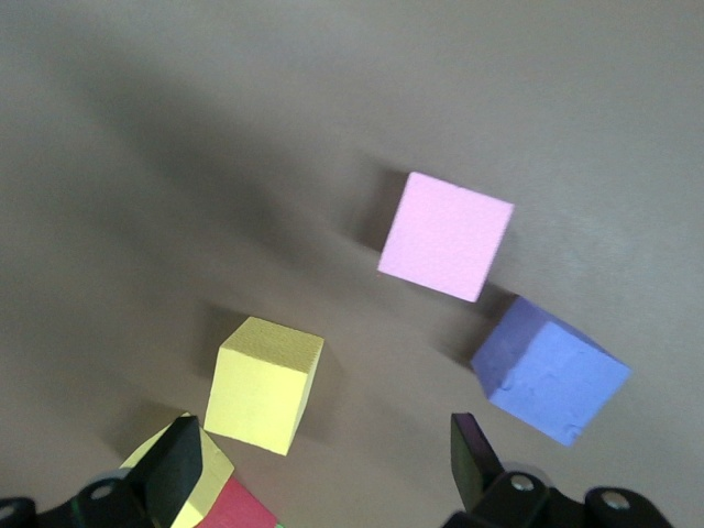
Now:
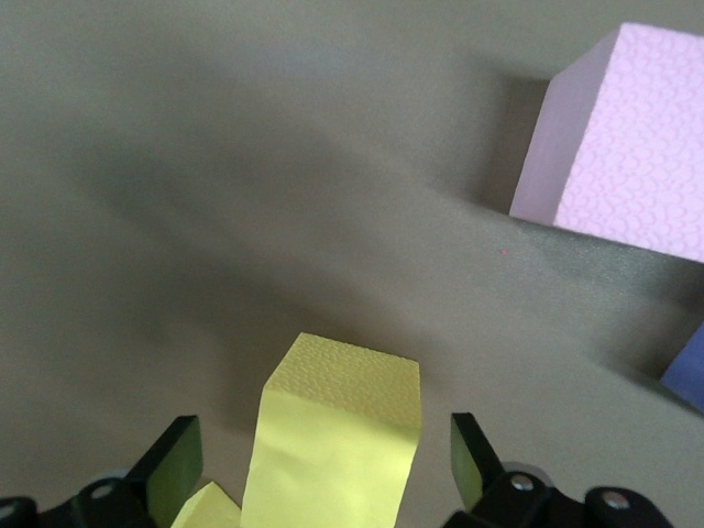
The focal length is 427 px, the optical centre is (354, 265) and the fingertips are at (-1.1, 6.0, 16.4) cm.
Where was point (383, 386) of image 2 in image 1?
[294, 350]
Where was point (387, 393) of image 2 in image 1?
[295, 354]
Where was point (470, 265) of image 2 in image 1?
[360, 282]
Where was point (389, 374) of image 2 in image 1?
[300, 344]
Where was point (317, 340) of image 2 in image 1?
[259, 321]
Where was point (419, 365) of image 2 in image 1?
[324, 341]
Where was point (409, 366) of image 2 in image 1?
[316, 340]
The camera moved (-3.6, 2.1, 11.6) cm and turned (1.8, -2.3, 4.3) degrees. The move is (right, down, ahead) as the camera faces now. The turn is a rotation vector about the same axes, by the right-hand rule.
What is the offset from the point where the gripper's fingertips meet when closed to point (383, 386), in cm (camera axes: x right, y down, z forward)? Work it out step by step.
In image 1: (294, 350)
Lens distortion: small
Without the rotation = (294, 350) rotated by (-1.8, 2.3, -4.3) degrees = (318, 367)
Shift in x = 318 - 383 = -65 px
Pixels from centre = 318 - 354 = -36 px
Depth = (focal length · move right - pixels from centre · move ahead) / shift = (427 · (-3.6) - (-36) · 11.6) / (-65) = (-1537.2 - (-417.6)) / (-65) = -1119.6 / (-65) = 17.2 cm
Right of the camera = (x - centre x) · depth / focal length = (383 - 354) · 17.2 / 427 = 1.2 cm
Down from the camera = (y - centre y) · depth / focal length = (386 - 265) · 17.2 / 427 = 4.9 cm
Offset = (right, down, depth) - fingertips = (1.2, 4.9, 17.2) - (-1.1, 6.0, 16.4) = (2.3, -1.1, 0.8) cm
Between the fingers? maybe
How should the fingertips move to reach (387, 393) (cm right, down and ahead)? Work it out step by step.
In image 1: (295, 354)
Lens distortion: small
Without the rotation = (295, 354) rotated by (-1.8, 2.3, -4.3) degrees = (319, 371)
Shift in x = 319 - 387 = -68 px
Pixels from centre = 319 - 354 = -35 px
Depth = (focal length · move right - pixels from centre · move ahead) / shift = (427 · (-3.6) - (-35) · 11.6) / (-68) = (-1537.2 - (-406)) / (-68) = -1131.2 / (-68) = 16.6 cm
Right of the camera = (x - centre x) · depth / focal length = (387 - 354) · 16.6 / 427 = 1.3 cm
Down from the camera = (y - centre y) · depth / focal length = (393 - 265) · 16.6 / 427 = 5.0 cm
Offset = (right, down, depth) - fingertips = (1.3, 5.0, 16.6) - (-1.1, 6.0, 16.4) = (2.4, -1.0, 0.2) cm
Between the fingers? maybe
